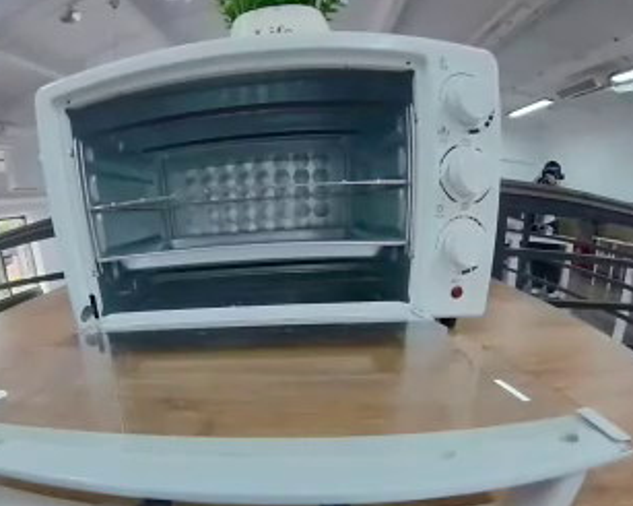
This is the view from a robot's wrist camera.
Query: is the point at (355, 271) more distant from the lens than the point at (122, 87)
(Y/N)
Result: Y.
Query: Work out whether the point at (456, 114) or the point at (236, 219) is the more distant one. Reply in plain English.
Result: The point at (236, 219) sits farther back.
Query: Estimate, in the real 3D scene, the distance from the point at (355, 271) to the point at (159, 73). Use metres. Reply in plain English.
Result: About 0.273 m, straight-line.
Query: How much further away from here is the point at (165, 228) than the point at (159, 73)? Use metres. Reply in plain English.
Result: It's 0.239 m farther away.
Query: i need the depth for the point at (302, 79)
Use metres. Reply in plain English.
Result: That's 0.294 m.
